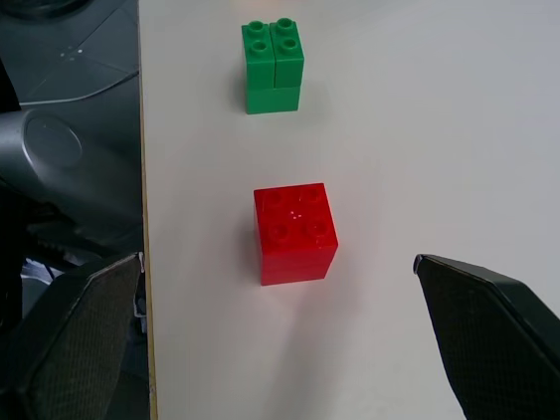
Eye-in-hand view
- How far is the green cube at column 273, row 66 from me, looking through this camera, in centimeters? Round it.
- 20 cm
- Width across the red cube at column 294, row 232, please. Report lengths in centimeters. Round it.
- 3 cm
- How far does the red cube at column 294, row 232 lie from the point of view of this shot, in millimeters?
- 157 mm
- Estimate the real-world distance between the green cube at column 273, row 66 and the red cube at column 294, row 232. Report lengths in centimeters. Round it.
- 10 cm
